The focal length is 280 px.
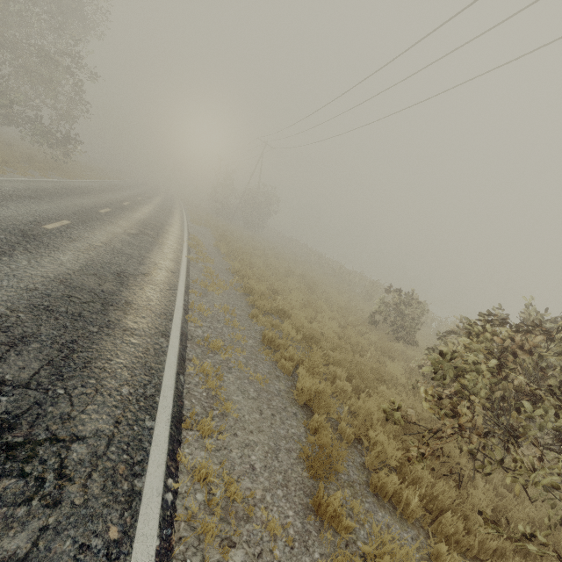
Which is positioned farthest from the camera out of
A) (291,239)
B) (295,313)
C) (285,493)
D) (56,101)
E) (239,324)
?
(291,239)

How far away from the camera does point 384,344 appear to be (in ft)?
30.3

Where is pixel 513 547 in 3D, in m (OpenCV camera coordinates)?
(3.05, 3.50, 3.69)

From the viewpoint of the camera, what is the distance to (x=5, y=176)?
40.3 feet

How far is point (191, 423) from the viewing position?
3557 mm

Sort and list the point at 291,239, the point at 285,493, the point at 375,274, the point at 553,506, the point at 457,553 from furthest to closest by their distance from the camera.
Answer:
the point at 375,274 > the point at 291,239 > the point at 553,506 > the point at 457,553 > the point at 285,493

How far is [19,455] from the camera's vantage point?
2307mm

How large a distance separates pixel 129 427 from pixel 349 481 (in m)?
2.88

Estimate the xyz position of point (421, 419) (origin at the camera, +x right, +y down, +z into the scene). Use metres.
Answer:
(3.09, 3.04, 6.17)

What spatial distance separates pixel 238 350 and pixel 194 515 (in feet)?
11.0

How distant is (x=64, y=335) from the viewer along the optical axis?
3867mm

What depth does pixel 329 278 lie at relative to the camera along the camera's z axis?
21.7 metres

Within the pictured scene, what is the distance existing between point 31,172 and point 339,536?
70.3ft

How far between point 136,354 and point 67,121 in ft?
85.3

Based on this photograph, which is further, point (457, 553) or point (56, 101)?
point (56, 101)

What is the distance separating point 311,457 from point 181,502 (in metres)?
1.63

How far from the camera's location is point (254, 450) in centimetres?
362

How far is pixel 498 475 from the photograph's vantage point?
5086mm

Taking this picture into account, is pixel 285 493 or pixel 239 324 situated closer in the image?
pixel 285 493

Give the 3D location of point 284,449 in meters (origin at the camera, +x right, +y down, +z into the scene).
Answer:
(0.04, 2.29, 3.83)

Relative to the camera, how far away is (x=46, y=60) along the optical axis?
15.6 metres
